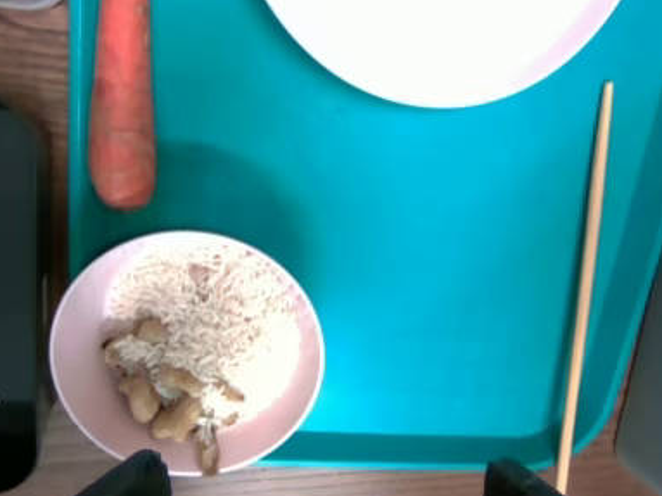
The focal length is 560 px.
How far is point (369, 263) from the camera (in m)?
0.30
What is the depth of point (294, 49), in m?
0.26
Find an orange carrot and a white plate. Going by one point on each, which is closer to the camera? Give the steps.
Orange carrot: pixel (121, 113), depth ≈ 23.6 cm
White plate: pixel (439, 37), depth ≈ 26.4 cm
Compare the depths: 23.6 < 26.4
Answer: orange carrot
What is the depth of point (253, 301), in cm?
27.5
